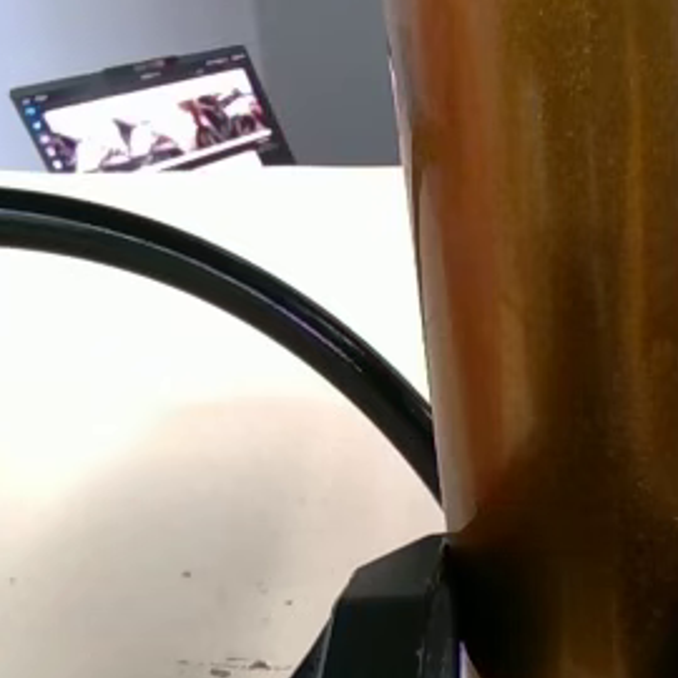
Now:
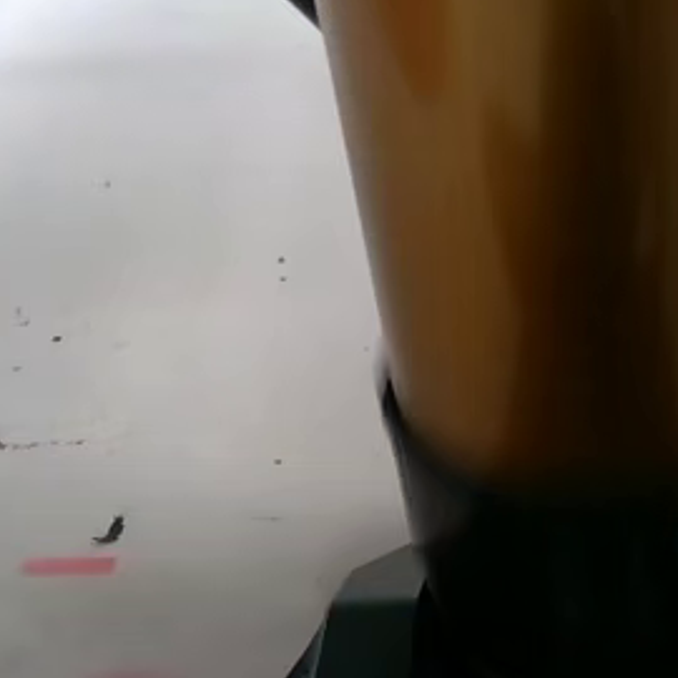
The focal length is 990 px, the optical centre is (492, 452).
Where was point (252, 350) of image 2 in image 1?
hidden
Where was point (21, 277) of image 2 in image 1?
[272, 560]
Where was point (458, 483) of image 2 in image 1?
on the gripper
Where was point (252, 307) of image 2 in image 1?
hidden
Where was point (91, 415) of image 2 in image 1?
hidden
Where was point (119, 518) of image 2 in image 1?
out of view
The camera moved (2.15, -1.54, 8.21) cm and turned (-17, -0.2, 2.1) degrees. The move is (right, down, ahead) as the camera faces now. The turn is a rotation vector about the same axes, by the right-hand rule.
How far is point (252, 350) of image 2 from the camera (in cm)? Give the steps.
Match in image 1: hidden, so can't triangulate
Depth ≈ 13.9 cm
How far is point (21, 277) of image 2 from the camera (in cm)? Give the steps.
Match in image 1: (272, 560)
Lens distortion: small
Corrected for the turn = (272, 560) rotated by (17, 0.2, -2.1) degrees = (272, 272)
Disparity in x = 272 − 21 = 251 px
Pixels from centre = 272 − 492 = -220 px
Depth = (focal length × move right − pixels from centre × move ahead) ÷ disparity = (990 × 2.15 − (-220) × 8.21) ÷ 251 = (2128.5 − (-1806.2)) ÷ 251 = 3934.7 ÷ 251 = 15.7 cm
